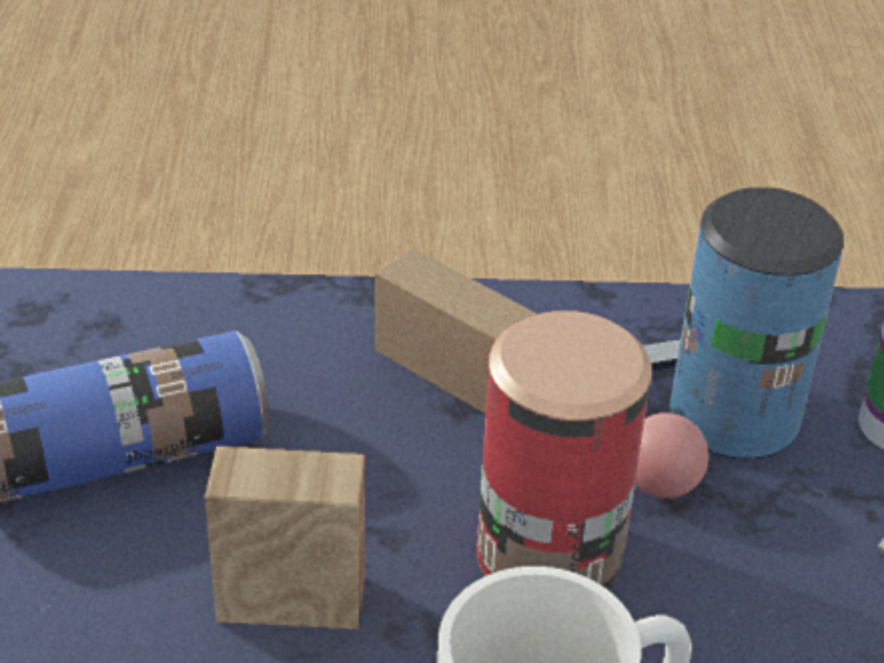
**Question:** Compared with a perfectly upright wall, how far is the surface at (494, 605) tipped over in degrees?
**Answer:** 1°.

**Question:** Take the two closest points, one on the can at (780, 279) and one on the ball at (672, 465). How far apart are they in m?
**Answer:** 0.011 m.

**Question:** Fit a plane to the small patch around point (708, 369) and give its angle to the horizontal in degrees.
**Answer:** 90°.

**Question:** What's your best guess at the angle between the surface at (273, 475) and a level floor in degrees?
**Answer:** 0°.

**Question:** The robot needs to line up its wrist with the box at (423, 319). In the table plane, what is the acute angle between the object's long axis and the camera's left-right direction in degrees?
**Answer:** 40°.

